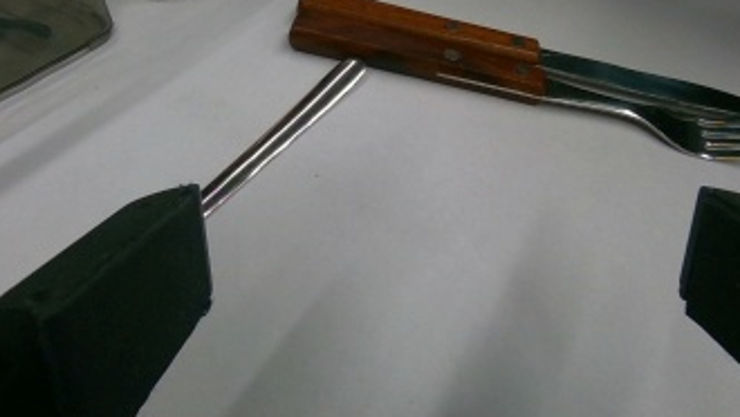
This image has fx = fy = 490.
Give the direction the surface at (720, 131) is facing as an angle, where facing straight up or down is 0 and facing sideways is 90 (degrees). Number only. 7
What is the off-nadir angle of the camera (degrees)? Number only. 34
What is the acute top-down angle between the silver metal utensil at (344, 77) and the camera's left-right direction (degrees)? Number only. 58
